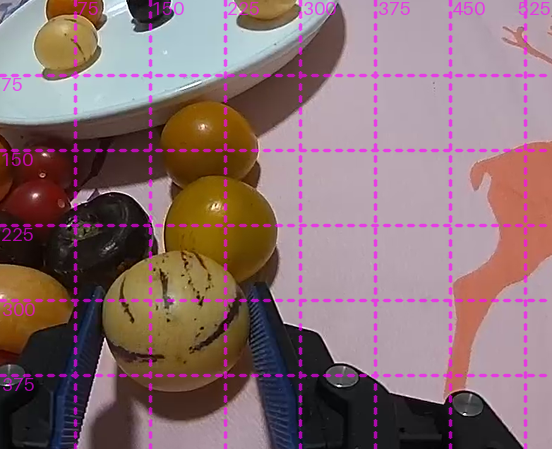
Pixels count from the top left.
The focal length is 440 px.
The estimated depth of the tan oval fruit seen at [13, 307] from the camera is 12 centimetres.
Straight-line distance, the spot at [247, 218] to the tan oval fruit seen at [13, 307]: 8 centimetres.
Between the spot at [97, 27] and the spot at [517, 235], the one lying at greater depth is the spot at [97, 27].
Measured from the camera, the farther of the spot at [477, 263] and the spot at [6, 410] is the spot at [477, 263].
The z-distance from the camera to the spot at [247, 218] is 13 centimetres.
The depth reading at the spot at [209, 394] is 13 centimetres.
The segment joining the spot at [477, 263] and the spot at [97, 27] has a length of 30 centimetres.
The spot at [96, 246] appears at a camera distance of 14 centimetres.
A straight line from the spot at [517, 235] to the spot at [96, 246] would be 16 centimetres long.
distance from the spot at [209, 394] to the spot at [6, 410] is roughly 8 centimetres
